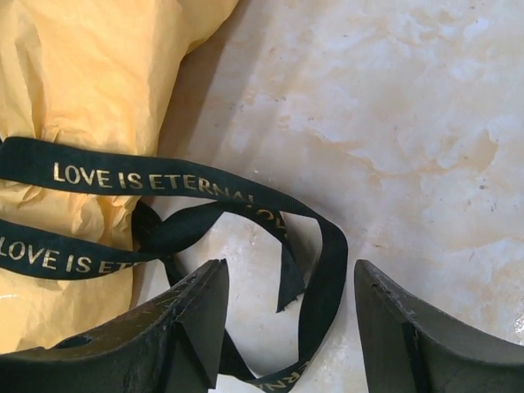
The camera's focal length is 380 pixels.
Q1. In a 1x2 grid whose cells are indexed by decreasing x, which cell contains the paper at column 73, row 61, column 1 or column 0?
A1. column 1

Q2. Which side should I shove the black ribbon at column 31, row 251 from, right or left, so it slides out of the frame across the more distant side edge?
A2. left

